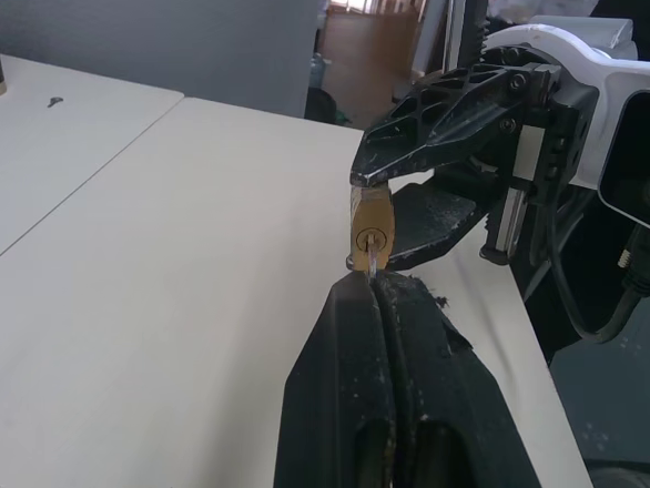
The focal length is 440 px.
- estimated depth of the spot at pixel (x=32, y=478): 19 centimeters
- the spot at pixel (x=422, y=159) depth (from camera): 11 centimeters
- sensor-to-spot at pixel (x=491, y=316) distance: 32 centimeters
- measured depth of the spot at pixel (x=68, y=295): 28 centimeters
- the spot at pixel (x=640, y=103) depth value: 13 centimeters
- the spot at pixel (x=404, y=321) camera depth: 7 centimeters
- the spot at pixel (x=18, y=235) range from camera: 32 centimeters
